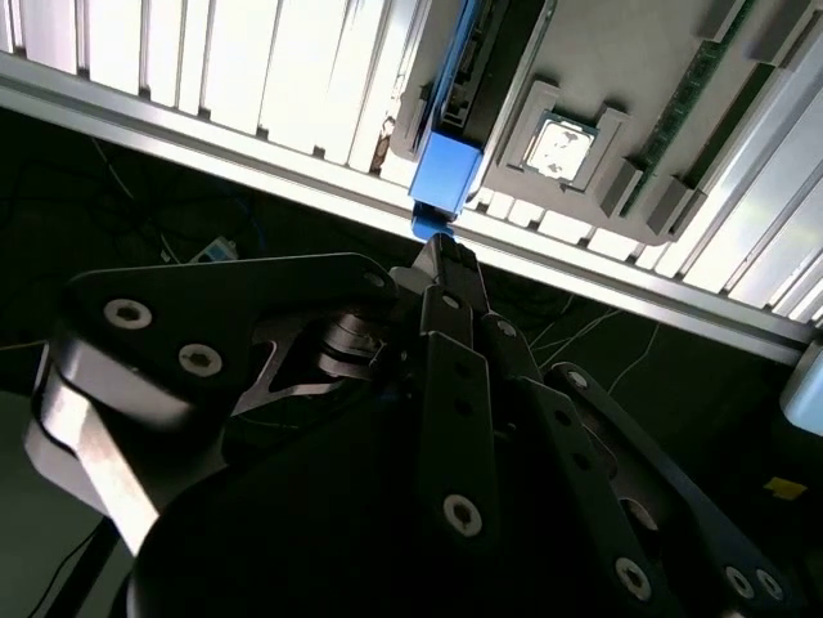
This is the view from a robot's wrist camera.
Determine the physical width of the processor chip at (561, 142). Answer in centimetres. about 3.6cm
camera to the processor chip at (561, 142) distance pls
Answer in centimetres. about 31.5cm
